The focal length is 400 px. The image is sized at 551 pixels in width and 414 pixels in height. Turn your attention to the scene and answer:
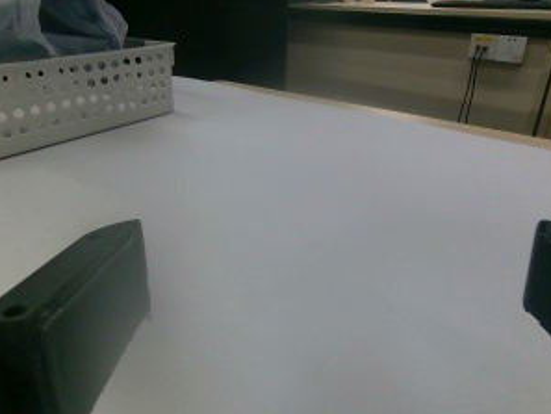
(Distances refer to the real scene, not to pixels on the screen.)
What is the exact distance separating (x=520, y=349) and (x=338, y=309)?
85 millimetres

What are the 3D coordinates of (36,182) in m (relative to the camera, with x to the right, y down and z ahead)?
(-0.201, -0.020, 0.350)

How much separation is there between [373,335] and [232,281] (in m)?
0.083

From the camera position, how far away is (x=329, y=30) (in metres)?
1.599

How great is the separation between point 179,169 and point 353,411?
266mm

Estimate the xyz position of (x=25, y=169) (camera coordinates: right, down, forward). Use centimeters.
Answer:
(-22.4, -3.3, 37.5)

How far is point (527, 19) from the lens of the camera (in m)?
1.143

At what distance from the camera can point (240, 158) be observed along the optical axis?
1.266 feet

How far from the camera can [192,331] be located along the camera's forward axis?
0.196 metres

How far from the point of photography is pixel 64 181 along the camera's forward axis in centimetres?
35.2

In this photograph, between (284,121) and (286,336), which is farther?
(284,121)

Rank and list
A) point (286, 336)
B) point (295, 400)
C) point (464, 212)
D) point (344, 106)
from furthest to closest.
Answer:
point (344, 106) > point (464, 212) > point (286, 336) > point (295, 400)

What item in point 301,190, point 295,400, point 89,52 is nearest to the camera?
point 295,400

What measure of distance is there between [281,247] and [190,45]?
3.337 feet

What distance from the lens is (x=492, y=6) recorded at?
132.8 centimetres

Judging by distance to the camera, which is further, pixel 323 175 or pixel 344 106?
pixel 344 106

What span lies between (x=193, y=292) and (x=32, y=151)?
293 mm

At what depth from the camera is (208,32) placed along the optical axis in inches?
45.55

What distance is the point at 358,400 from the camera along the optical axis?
160 mm

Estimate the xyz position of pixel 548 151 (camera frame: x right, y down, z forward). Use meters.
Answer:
(0.269, -0.055, 0.380)

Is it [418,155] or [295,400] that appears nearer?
[295,400]

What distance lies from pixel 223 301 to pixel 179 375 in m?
0.048

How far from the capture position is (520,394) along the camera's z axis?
158mm
